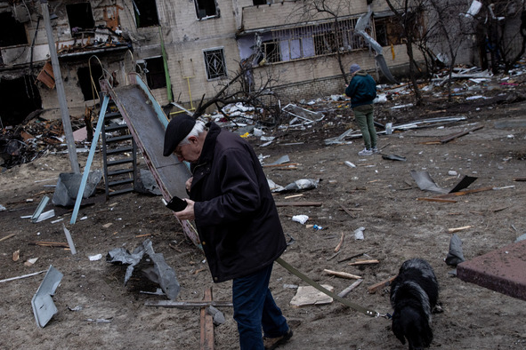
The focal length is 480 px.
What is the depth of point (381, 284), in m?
4.50
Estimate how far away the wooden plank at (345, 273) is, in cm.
488.9
